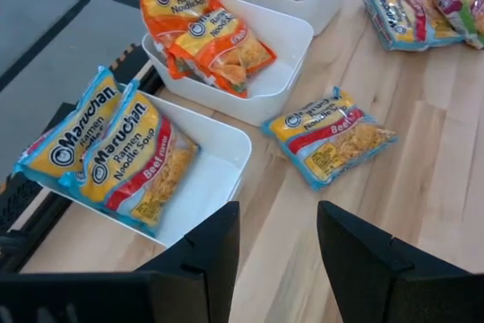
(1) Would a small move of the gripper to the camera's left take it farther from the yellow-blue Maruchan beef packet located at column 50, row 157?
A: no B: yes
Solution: A
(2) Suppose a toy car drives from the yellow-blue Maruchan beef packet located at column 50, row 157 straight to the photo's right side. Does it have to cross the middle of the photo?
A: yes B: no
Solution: A
